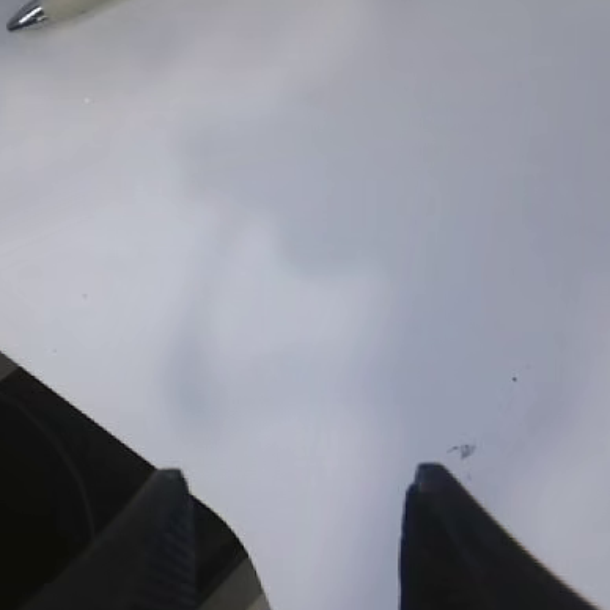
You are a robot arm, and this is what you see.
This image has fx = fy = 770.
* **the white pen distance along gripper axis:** 19.9 centimeters
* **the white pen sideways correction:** left: 8.1 centimeters
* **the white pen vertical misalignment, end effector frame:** up: 6.2 centimeters
